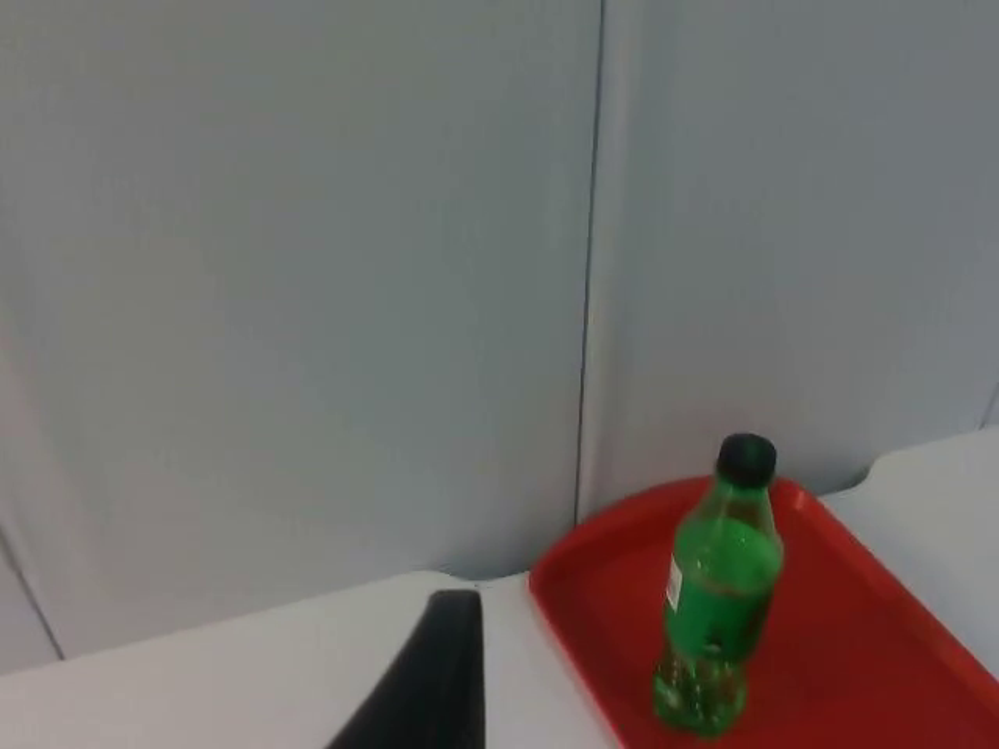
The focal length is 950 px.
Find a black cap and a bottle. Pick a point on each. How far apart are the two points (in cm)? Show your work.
Black cap: at (746, 456), depth ≈ 50.7 cm
Bottle: at (726, 560), depth ≈ 53.9 cm
Gap in the image plane ≈ 6.1 cm
Depth gap = 53.9 - 50.7 = 3.2 cm
Distance = √(gap in the image plane² + depth gap²) = √(6.1² + 3.2²) = 6.9 cm
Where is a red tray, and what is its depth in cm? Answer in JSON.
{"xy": [854, 667], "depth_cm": 68.7}
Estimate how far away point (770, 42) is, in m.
0.572
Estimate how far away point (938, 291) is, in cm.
75.2
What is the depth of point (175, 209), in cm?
51.9
